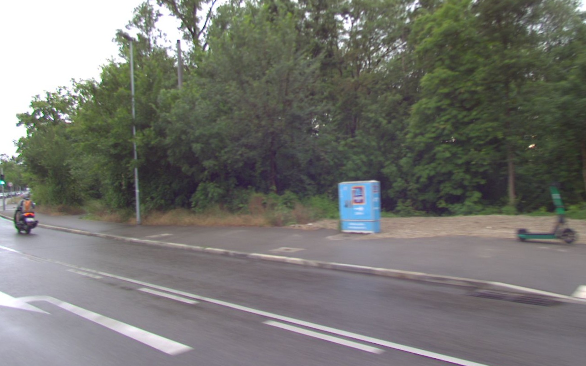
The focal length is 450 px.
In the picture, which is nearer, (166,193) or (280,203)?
(280,203)

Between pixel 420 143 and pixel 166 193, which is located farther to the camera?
pixel 166 193

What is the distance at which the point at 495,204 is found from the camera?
19.6 m

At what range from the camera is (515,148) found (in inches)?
660

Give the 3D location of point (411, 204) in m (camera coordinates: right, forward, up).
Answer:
(5.67, 21.60, -1.01)

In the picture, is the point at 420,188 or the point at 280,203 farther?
the point at 420,188

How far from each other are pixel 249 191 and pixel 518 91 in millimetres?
11438

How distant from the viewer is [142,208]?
70.7 ft

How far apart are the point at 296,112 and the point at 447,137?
21.0 feet

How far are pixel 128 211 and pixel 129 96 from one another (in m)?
9.01

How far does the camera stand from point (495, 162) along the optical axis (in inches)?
673

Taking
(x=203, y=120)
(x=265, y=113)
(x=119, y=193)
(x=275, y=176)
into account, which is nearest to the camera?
(x=265, y=113)

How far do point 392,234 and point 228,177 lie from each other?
10.5m

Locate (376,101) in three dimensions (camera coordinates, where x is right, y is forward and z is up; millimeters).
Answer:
(4568, 24549, 4289)

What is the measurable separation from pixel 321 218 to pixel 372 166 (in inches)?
205

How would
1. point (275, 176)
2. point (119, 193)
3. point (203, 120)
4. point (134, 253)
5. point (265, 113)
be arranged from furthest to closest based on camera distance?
point (119, 193)
point (275, 176)
point (203, 120)
point (265, 113)
point (134, 253)

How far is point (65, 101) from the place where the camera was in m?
72.7

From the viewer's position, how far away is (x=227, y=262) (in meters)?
10.4

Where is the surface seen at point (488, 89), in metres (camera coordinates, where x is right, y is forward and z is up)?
(7.48, 17.19, 3.48)

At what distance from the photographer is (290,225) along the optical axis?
1554cm

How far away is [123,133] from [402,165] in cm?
1241

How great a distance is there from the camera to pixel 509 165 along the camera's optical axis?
17.1 m

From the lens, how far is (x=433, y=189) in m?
20.3
